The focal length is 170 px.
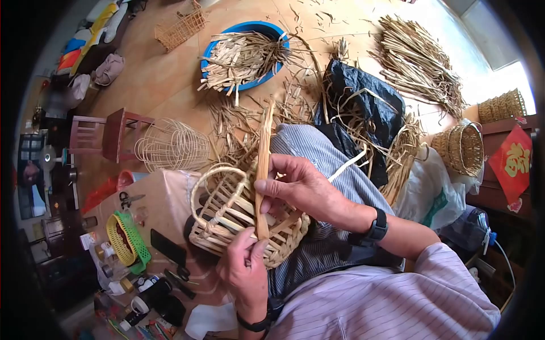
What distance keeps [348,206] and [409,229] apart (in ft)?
0.466

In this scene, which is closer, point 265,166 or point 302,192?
point 302,192

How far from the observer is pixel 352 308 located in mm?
202

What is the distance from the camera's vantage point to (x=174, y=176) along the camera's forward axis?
491 millimetres

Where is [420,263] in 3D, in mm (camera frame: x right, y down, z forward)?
(265, 165, 204)

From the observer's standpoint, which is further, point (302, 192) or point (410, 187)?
point (410, 187)

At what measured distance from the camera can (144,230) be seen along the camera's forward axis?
47.4 centimetres

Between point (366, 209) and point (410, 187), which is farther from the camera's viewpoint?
point (410, 187)

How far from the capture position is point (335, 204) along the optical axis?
218 mm

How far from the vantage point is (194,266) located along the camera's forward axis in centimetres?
45.7

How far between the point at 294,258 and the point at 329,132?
22.47 inches

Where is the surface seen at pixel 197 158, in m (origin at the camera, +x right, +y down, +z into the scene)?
(-0.371, -0.074, 0.753)

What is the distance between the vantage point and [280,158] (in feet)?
0.824

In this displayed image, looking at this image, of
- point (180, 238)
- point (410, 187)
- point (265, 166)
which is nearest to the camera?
point (265, 166)

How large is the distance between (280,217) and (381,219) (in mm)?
170

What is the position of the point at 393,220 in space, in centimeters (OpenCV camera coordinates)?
(19.0, 7.6, 23.0)

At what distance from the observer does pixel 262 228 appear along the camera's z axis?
0.271 meters

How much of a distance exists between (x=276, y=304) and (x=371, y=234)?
0.233 meters

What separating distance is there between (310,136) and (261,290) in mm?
319

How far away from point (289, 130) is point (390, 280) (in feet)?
1.186

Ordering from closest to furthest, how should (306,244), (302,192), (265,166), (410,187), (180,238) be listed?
1. (302,192)
2. (265,166)
3. (306,244)
4. (180,238)
5. (410,187)

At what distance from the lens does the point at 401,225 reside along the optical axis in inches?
8.99

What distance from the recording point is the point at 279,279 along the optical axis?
36.4cm
